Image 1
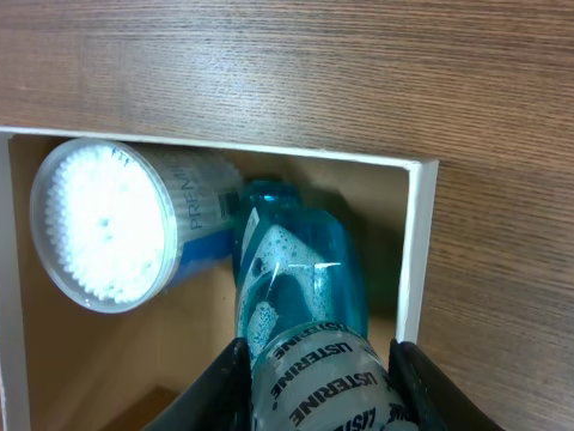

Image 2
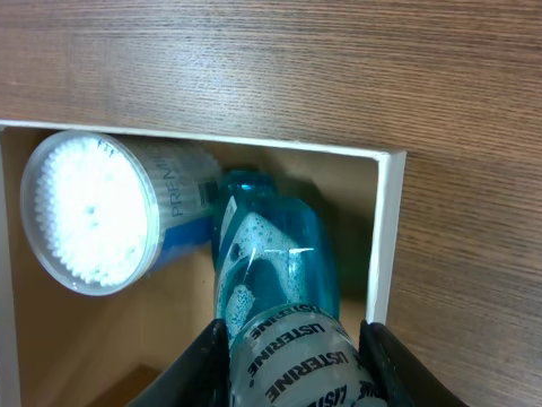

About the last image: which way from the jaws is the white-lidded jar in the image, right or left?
left
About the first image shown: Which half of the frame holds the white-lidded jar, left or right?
left
